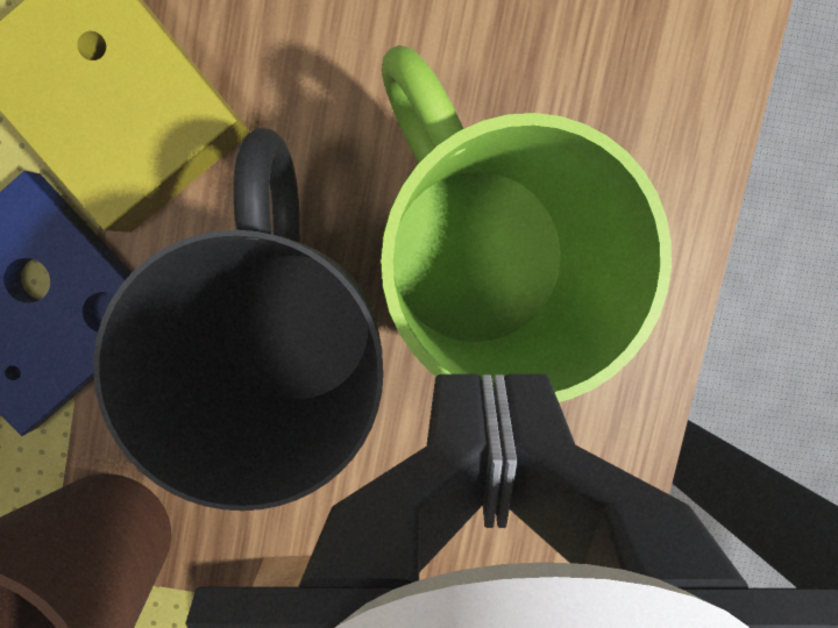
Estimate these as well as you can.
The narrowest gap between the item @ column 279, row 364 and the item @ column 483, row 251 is 0.005 meters.
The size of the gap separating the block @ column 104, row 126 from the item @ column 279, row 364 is 0.023 meters.
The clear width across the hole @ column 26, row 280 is 0.018 meters.
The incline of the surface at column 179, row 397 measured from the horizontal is 86 deg.
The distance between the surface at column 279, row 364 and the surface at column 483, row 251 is 0.098 meters.
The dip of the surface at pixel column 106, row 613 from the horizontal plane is 83 deg.
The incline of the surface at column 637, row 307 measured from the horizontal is 90 deg.
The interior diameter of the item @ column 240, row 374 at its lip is 0.073 meters.
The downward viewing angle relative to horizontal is 83 deg.
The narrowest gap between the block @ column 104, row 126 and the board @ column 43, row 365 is 0.011 meters.
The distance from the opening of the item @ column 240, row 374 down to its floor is 0.091 meters.
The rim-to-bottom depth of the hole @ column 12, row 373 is 0.007 meters.
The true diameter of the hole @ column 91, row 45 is 0.010 meters.
